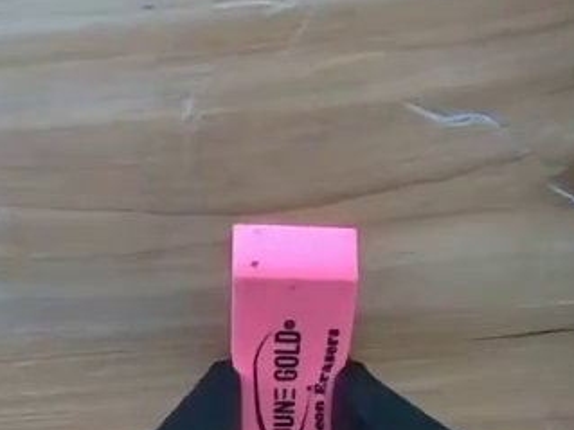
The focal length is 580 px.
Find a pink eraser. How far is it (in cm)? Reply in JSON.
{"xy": [292, 261], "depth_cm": 9.2}
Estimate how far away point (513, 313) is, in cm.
10.4
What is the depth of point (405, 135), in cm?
9.2
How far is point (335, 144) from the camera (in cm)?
9.2
